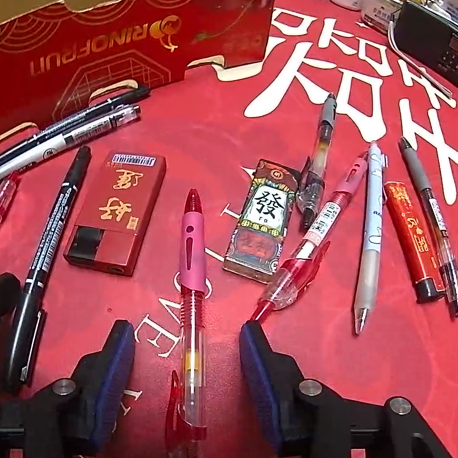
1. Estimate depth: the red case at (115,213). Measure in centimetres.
The depth is 14.3 cm.
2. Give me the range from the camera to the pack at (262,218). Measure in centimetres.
14.2 cm from the camera.
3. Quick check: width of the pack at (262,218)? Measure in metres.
Approximately 0.023 m.
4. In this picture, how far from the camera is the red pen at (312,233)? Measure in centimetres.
I'd say 13.9 cm.
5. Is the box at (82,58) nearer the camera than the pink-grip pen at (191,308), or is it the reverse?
The pink-grip pen is closest.
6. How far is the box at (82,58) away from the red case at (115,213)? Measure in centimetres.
My estimate is 10.9 cm.
